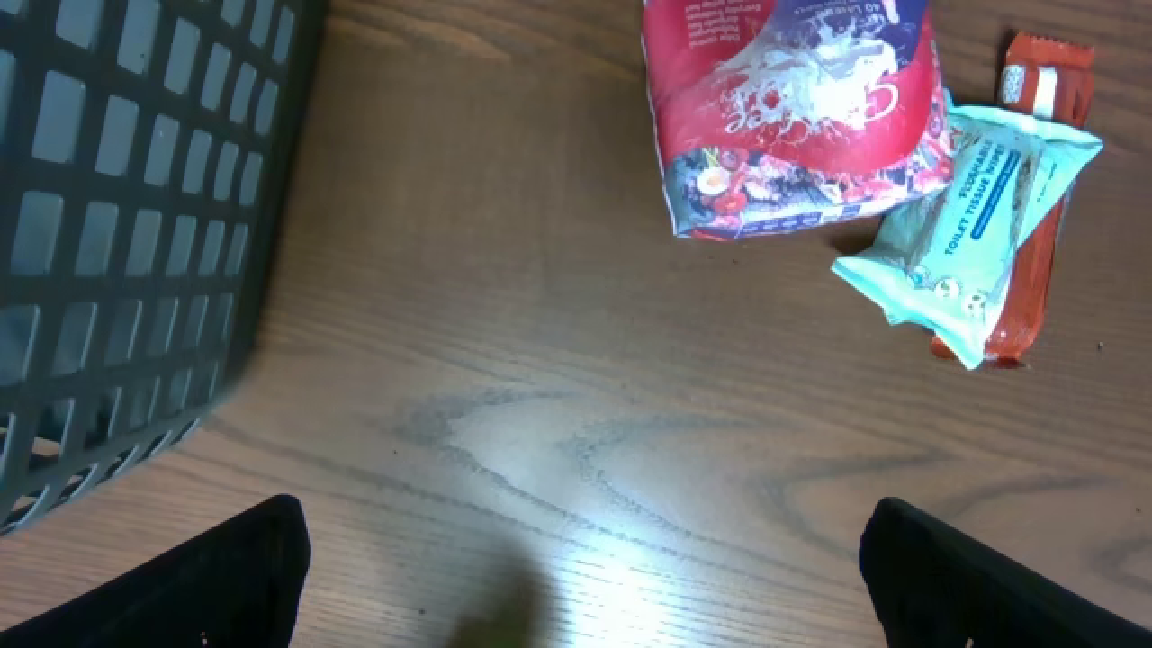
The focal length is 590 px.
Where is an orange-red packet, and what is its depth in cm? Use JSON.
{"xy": [1046, 78], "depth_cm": 29.8}
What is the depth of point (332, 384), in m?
0.35
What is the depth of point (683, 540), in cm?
34.2
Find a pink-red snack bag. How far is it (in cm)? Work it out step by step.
Pixel: (798, 90)
Opposite edges: (655, 123), (941, 89)
Apparent size = √((941 − 655)² + (123 − 89)²) = 288 px
Real size ≈ 13.3 cm
Distance from the camera = focal length × real size ÷ apparent size = 590 × 13.3 ÷ 288 = 27.2 cm
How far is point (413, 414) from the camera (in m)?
0.35
